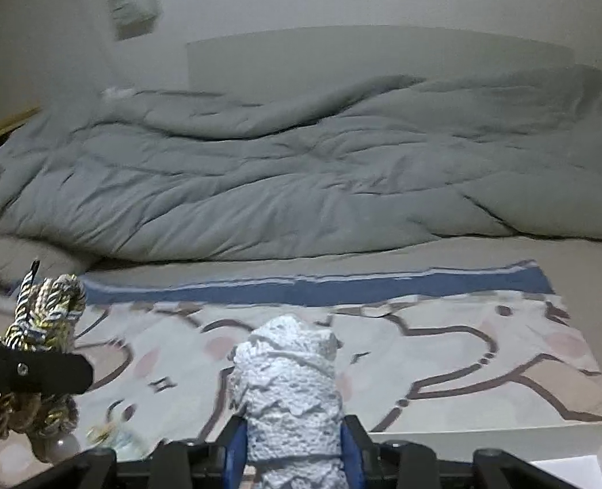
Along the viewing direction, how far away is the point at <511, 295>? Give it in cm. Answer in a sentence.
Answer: From the viewpoint of this photo, the point at <511, 295> is 57.0 centimetres away.
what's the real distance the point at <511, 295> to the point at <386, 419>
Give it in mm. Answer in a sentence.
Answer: distance from the point at <511, 295> to the point at <386, 419> is roughly 284 millimetres
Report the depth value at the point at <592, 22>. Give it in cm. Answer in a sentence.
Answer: The range from the camera to the point at <592, 22> is 100.0 centimetres.
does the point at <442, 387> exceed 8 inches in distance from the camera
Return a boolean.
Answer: True
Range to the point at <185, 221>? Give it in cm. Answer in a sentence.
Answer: Along the camera's viewing axis, the point at <185, 221> is 79.5 centimetres out.
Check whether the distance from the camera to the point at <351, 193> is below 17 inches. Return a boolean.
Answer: False
